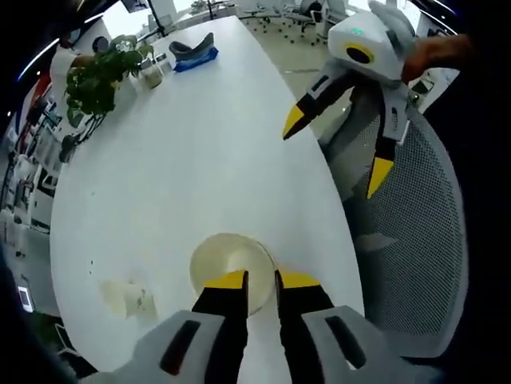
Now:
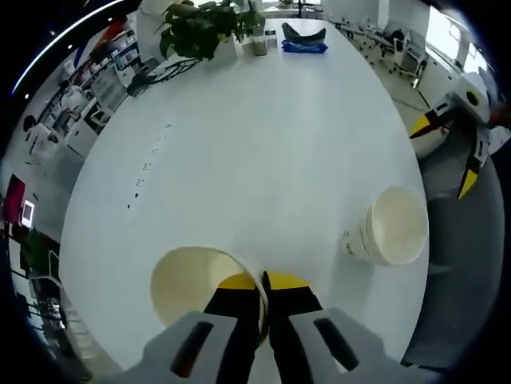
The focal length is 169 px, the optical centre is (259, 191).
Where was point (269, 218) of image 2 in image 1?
[171, 261]
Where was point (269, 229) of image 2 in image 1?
[174, 270]
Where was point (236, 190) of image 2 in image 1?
[145, 242]
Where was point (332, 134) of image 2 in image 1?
[210, 160]
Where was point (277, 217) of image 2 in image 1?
[176, 259]
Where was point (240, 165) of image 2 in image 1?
[143, 219]
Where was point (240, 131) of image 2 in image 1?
[138, 186]
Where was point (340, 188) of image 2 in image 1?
[221, 218]
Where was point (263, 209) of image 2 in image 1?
[165, 254]
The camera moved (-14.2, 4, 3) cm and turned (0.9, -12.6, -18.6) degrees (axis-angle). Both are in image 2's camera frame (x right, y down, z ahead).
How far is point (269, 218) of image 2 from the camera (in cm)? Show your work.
Same point in image 1: (171, 261)
Lens distortion: too large to triangulate
Depth by eye ≈ 24.4 cm
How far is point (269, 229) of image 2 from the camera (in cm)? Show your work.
Same point in image 1: (174, 270)
Lens distortion: too large to triangulate
Depth by eye ≈ 23.7 cm
